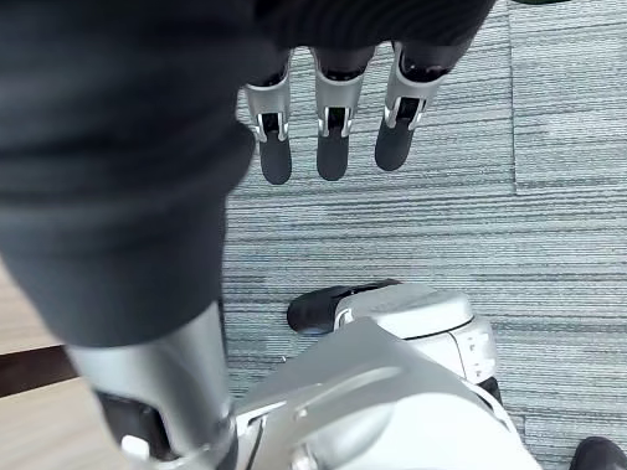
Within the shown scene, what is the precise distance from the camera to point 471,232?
58.0 centimetres

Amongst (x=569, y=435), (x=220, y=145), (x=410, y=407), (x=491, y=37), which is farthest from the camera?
(x=491, y=37)

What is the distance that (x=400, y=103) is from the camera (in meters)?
0.16

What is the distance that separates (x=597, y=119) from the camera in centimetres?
57.5

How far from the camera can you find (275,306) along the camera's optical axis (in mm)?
615

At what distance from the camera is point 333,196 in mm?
621

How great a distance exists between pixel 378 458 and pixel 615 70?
0.70 m

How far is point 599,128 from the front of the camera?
1.879 feet

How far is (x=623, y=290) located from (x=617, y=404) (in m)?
0.15

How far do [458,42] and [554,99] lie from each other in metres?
0.61

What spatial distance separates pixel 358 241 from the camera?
0.60m

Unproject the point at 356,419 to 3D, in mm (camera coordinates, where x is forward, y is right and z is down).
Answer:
(98, 11, 49)

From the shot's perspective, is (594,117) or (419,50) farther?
(594,117)

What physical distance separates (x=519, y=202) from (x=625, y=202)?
0.13m

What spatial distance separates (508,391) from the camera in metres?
0.54

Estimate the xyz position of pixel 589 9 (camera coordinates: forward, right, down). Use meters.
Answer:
(0.596, 0.401, -0.329)

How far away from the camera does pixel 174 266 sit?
0.05 metres

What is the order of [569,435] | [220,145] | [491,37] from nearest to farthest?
[220,145] → [569,435] → [491,37]

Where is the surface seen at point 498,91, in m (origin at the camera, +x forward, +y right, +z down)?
(0.601, 0.274, -0.214)

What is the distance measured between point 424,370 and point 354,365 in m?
0.03

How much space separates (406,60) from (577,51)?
613mm

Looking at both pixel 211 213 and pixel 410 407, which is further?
pixel 410 407

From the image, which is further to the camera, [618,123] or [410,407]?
[618,123]
